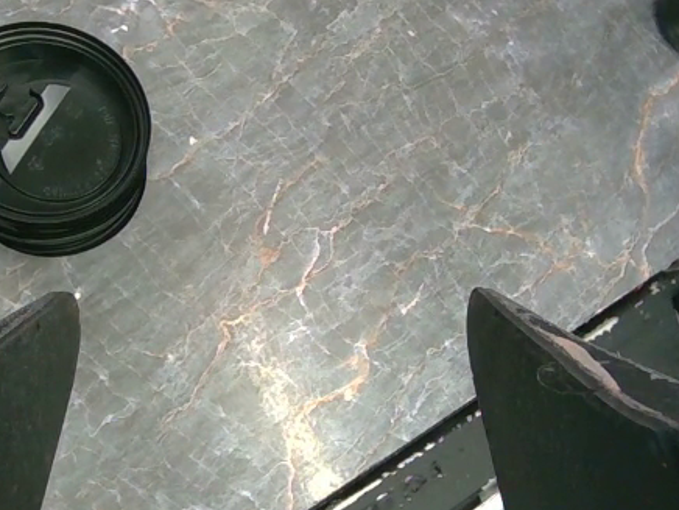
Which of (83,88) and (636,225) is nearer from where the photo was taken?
(83,88)

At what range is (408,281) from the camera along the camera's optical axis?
0.421 m

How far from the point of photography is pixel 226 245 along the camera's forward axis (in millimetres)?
376

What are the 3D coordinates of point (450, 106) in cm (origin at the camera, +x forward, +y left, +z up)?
(45.1, -7.3, 9.9)

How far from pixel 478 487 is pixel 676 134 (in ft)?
1.017

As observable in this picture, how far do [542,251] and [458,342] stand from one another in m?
0.091

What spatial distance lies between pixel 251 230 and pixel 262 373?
0.081 m

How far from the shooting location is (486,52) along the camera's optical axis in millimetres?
469

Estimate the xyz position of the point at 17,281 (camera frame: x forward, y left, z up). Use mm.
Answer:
(329, 163, -14)

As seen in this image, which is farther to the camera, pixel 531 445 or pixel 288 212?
pixel 288 212

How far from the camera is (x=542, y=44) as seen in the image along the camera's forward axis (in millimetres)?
490

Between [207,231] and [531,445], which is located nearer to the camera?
[531,445]

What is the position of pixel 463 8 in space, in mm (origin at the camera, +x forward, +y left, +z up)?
(465, -84, 170)

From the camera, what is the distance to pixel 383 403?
40.5cm

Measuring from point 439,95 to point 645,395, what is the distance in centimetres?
37.8

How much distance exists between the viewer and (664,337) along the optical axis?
0.499 m

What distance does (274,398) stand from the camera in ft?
1.239

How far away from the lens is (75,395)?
0.334m

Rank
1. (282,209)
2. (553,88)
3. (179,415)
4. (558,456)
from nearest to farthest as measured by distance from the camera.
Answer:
(558,456)
(179,415)
(282,209)
(553,88)

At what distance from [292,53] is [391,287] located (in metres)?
0.155

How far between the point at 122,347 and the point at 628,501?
30.2 centimetres

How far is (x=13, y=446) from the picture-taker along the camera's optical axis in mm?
108

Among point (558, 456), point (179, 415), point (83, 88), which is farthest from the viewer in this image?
point (179, 415)
